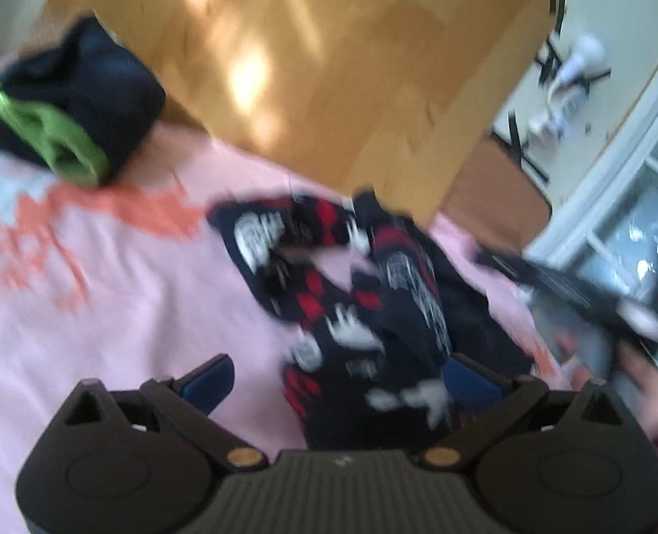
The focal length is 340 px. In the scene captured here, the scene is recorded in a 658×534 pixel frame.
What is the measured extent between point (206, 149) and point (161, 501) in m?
0.438

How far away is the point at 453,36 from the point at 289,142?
314 mm

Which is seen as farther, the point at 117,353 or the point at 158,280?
the point at 158,280

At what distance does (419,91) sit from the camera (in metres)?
0.459

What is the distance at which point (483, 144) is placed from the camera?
0.531 meters

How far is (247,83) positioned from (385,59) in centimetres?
20.4

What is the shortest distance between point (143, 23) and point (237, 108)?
206 mm

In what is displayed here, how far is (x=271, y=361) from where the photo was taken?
20.6cm

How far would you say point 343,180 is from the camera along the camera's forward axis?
538mm

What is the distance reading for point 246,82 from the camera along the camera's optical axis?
16.31 inches

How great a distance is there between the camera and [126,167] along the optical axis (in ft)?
0.881

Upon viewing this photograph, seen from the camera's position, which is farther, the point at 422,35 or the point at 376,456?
the point at 422,35

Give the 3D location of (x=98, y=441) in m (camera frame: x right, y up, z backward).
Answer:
(-0.051, -0.038, -0.052)

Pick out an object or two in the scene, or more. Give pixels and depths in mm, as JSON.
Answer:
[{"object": "pink sheet", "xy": [110, 285], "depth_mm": 174}]

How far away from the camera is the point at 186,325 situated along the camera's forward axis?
189 mm

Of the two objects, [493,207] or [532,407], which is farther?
[493,207]

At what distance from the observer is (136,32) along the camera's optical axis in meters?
0.323

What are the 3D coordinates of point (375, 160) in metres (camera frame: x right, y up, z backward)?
(0.074, 0.175, -0.525)
